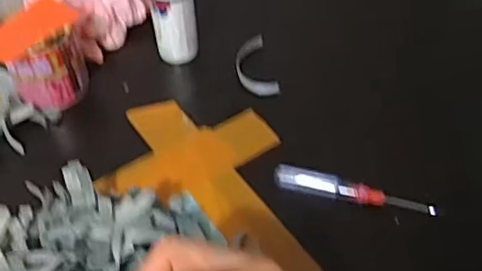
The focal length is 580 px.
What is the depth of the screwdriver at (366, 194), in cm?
43.7
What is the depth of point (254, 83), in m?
0.544
